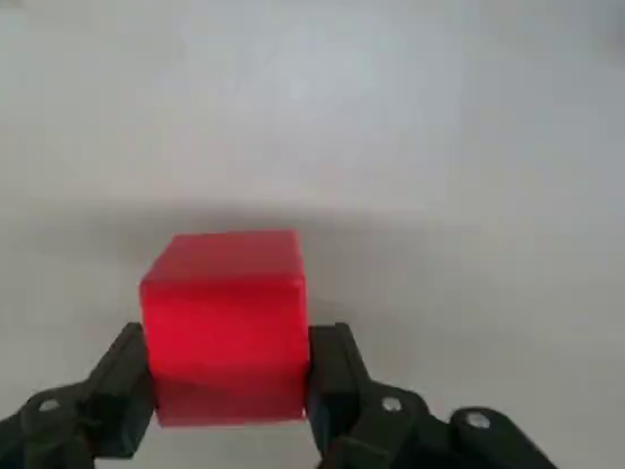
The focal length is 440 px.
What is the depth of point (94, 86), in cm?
22.4
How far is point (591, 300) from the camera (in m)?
0.23
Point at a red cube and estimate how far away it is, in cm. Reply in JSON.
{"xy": [223, 293], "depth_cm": 11.3}
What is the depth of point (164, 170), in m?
0.23
